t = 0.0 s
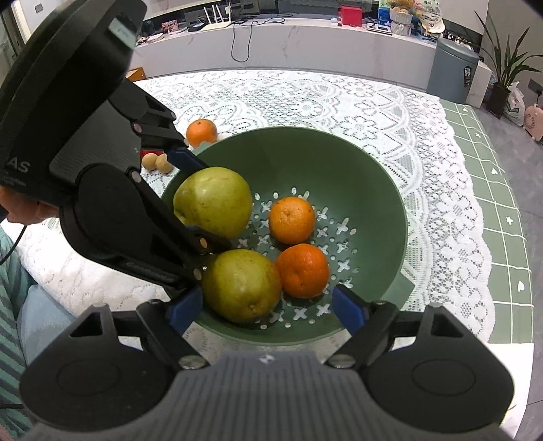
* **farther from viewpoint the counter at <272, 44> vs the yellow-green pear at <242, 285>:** the counter
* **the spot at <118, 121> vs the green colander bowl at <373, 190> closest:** the spot at <118, 121>
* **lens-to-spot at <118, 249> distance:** 3.7 inches
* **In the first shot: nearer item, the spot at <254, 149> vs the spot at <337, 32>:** the spot at <254, 149>
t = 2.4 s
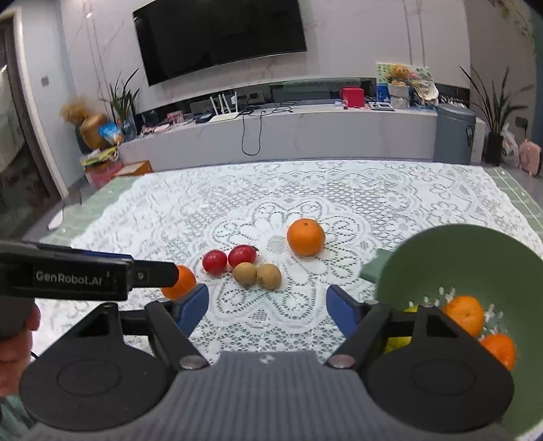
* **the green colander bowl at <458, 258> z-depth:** 7.8 inches
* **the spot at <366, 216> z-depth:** 14.0 inches
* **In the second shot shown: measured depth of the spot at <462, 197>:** 13.9 inches
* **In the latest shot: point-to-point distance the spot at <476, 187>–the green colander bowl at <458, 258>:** 11.9 inches
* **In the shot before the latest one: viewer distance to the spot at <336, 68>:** 50.3 inches
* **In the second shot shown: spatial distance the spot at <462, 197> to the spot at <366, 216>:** 8.0 inches
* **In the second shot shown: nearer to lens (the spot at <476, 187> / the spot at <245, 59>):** the spot at <476, 187>
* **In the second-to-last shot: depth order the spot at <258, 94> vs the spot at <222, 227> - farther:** the spot at <258, 94>
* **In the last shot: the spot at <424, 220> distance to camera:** 12.8 inches
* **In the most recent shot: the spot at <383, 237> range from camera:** 12.3 inches
